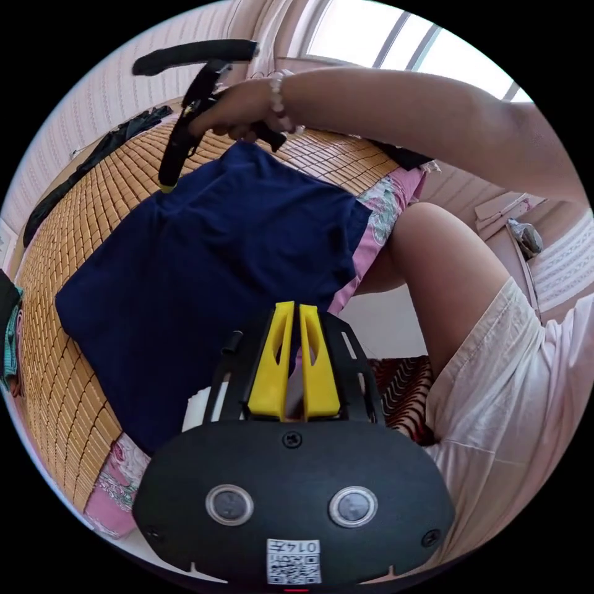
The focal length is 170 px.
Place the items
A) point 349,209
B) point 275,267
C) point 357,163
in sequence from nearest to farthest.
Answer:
1. point 275,267
2. point 349,209
3. point 357,163

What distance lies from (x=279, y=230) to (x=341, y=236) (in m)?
0.094

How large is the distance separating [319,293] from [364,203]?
0.770 ft

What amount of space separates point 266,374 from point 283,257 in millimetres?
166

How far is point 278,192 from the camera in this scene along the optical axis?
253mm

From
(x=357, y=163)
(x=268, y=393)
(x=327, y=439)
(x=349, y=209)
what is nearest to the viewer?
(x=327, y=439)

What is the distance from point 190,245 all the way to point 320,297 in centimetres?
18.2

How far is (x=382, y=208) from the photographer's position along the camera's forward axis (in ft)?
1.053

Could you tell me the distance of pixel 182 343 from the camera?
0.529ft

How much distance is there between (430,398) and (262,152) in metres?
0.539

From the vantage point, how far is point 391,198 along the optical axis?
13.56 inches

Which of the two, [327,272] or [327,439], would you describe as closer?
[327,439]

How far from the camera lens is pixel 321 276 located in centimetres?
22.1

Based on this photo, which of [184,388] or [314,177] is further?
[314,177]

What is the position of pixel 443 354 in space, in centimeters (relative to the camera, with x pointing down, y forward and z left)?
(8.0, 21.1, -22.6)

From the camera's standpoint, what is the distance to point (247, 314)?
186mm

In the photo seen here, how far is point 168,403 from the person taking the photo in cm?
13.8

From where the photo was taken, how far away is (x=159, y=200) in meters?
0.204

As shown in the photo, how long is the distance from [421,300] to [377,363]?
0.188 metres

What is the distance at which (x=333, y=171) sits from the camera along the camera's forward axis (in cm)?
31.4

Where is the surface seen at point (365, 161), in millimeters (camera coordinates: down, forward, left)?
(-405, 376, -188)

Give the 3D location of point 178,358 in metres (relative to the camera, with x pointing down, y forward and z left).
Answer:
(0.059, 0.156, 0.130)

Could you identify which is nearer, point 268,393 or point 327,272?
point 268,393
